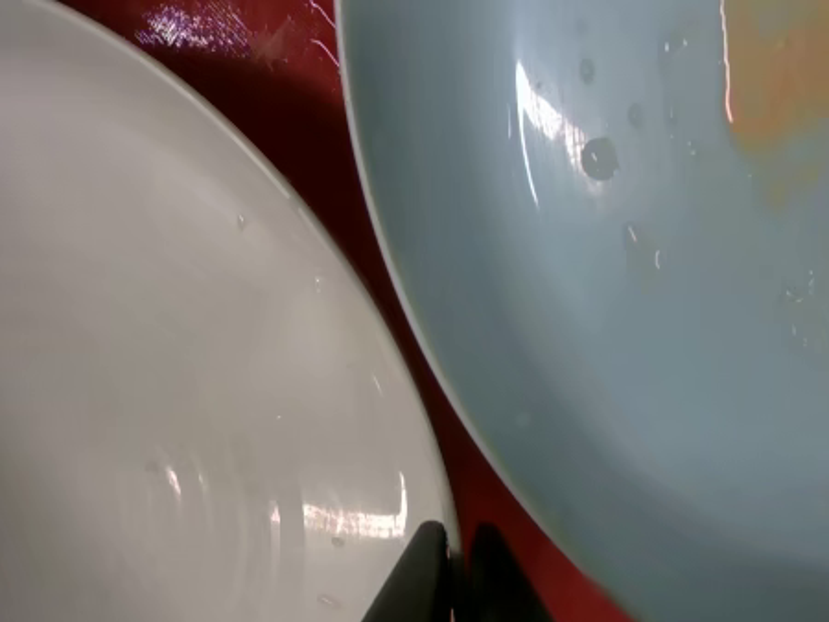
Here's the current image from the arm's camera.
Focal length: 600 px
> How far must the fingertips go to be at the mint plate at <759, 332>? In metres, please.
0.056 m
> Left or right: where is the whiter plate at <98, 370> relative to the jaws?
left
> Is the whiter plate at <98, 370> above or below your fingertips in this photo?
above
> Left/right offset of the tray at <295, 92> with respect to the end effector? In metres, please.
left 0.026 m
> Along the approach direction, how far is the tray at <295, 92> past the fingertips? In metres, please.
0.030 m
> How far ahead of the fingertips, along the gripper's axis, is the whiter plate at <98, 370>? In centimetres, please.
2.9 cm
